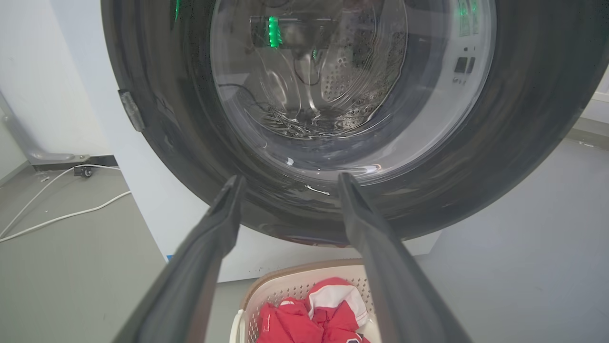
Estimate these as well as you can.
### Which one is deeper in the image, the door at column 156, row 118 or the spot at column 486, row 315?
spot at column 486, row 315

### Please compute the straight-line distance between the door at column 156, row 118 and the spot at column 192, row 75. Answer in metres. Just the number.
0.065

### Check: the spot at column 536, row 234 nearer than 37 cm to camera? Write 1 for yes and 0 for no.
0

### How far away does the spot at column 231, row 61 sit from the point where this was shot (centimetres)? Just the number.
29.6

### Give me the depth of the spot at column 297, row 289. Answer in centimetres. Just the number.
43.7

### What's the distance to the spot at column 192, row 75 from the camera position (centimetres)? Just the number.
26.5

